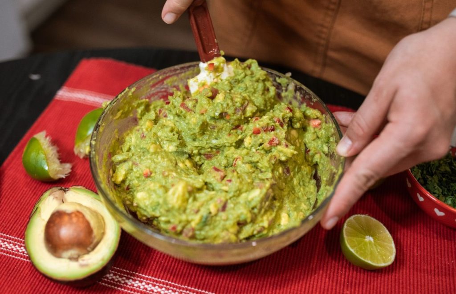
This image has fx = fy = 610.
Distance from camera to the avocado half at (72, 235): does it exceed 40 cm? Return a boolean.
True
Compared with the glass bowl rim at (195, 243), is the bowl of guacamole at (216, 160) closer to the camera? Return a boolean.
False
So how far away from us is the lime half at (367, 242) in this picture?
55.1 cm
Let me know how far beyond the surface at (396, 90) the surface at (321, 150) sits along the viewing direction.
9.3 cm
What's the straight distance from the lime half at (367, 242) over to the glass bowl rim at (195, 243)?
17.3 cm
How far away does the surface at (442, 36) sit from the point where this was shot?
48.9 cm
